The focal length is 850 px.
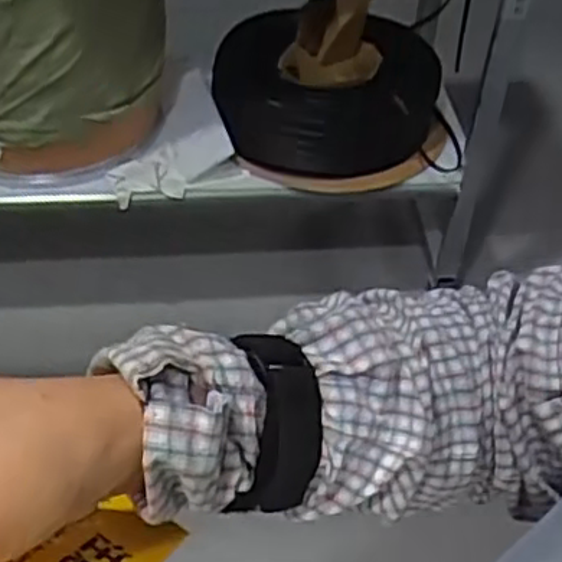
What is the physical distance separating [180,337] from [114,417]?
0.048 meters

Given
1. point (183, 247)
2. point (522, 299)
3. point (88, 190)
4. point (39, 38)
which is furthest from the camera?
point (183, 247)

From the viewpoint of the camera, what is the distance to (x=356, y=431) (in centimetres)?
31.6

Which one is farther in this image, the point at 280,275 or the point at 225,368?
the point at 280,275

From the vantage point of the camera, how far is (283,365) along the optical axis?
306mm

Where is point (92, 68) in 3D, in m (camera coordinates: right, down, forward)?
(-0.320, -0.359, 1.480)

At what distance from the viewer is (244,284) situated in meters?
1.953

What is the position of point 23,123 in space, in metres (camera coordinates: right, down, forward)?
(-0.420, -0.255, 1.411)

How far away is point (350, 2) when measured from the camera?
152.5 cm

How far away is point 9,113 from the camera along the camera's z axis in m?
1.396

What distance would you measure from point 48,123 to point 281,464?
1239 mm

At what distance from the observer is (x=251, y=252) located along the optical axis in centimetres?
187.1

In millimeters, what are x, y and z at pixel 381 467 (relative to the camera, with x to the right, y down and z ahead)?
(39, 73, 328)

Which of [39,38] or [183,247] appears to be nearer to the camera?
[39,38]

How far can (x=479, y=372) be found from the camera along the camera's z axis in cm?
35.7

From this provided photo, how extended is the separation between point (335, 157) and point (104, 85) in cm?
45.0

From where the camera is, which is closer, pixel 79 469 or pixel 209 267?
pixel 79 469

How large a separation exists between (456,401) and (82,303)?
1.652m

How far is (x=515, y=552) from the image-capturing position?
0.345m

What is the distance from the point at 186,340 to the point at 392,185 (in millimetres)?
1308

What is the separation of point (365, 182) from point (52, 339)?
77.7 centimetres

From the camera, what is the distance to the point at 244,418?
28.4cm

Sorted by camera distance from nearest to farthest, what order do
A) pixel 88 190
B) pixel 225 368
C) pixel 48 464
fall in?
pixel 48 464 < pixel 225 368 < pixel 88 190
